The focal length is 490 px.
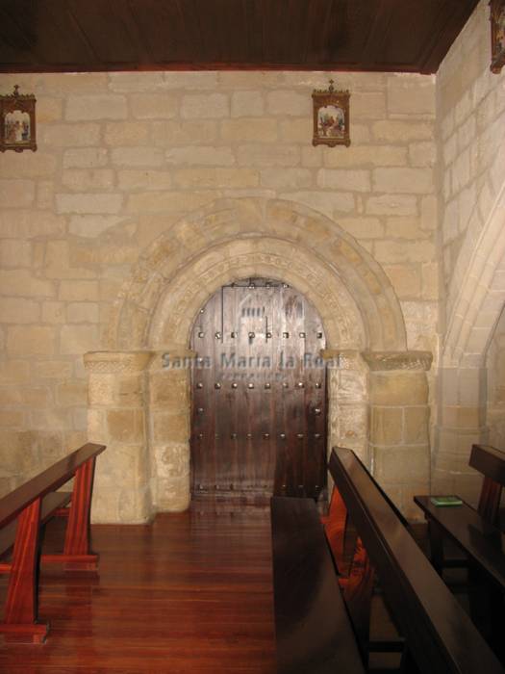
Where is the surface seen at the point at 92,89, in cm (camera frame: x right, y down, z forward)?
(-122, -189, 378)

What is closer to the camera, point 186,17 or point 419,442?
point 186,17

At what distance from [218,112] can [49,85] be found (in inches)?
51.7

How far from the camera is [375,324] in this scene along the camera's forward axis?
3.73 metres

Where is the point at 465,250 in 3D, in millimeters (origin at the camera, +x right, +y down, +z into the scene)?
(1386, -561, 3227)

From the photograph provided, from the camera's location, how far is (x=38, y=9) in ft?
9.91

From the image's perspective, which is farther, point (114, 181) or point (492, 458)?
point (114, 181)

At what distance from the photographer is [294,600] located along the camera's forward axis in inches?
74.2

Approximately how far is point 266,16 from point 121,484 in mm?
3326

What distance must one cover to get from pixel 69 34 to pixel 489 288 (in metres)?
3.21

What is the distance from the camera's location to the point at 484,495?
2.78 m

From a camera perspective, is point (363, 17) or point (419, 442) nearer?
point (363, 17)

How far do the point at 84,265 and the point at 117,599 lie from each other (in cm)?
231

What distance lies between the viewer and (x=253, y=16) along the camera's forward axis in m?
3.11

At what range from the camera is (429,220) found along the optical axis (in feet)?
12.3

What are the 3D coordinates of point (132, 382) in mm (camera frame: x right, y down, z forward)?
(-903, 343, 3715)

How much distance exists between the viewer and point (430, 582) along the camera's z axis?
4.98 feet

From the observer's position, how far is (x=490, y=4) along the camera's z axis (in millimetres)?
2855

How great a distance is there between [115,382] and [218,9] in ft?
8.41

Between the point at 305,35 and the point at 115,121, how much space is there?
1516mm

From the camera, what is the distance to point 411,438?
3688 mm

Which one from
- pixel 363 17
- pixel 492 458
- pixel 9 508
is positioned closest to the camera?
pixel 9 508

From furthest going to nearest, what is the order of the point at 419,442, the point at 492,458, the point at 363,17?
the point at 419,442
the point at 363,17
the point at 492,458
